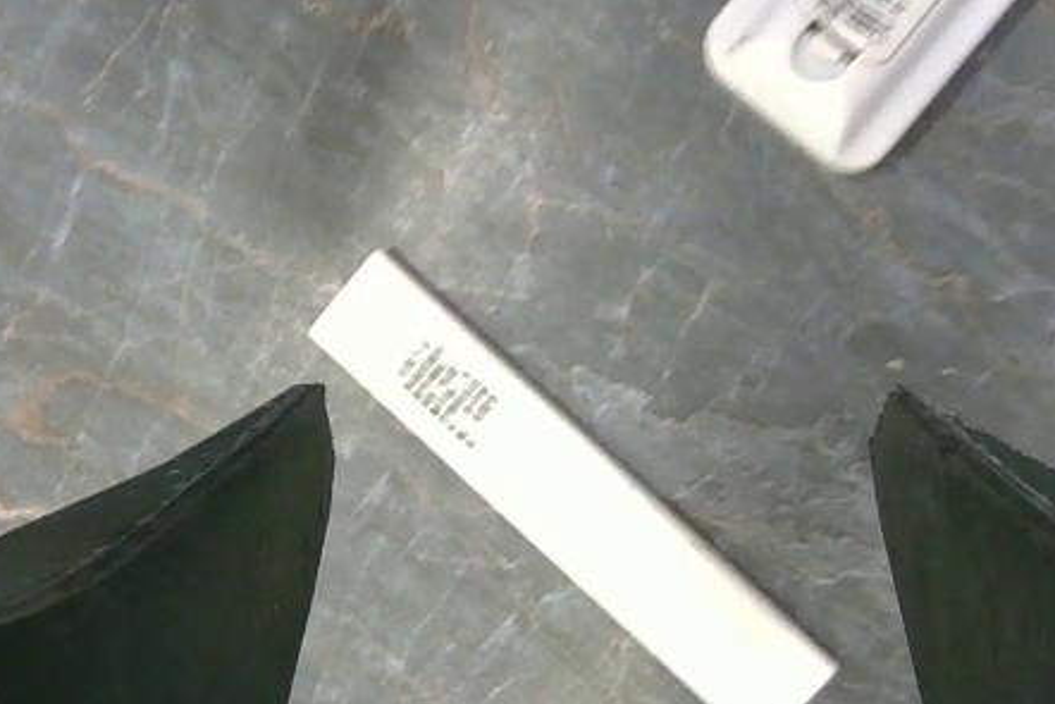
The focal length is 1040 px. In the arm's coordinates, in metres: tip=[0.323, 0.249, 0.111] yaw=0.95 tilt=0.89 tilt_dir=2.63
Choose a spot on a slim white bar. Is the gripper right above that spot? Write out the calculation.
Slim white bar: pixel (593, 521)
Spot straight below the gripper: (663, 355)
Error right in the picture ≈ -0.016 m
Error up in the picture ≈ -0.041 m
Picture right, in the arm's axes = (cos(yaw), sin(yaw)) = (cos(0.95), sin(0.95)) = (0.582, 0.813)
Picture up, in the arm's axes = (-sin(yaw), cos(yaw)) = (-0.813, 0.582)
Move = error right × picture right + error up × picture up = -0.016 × (0.582, 0.813) + (-0.041) × (-0.813, 0.582) = (0.024, -0.037) m
New position = tip + move = (0.323, 0.249) + (0.024, -0.037) = (0.347, 0.212) m
Distance to move = √(0.024² + (-0.037)²) = 0.044 m
Lined up (within 0.02 m)? 0.044 ≥ 0.02, so no
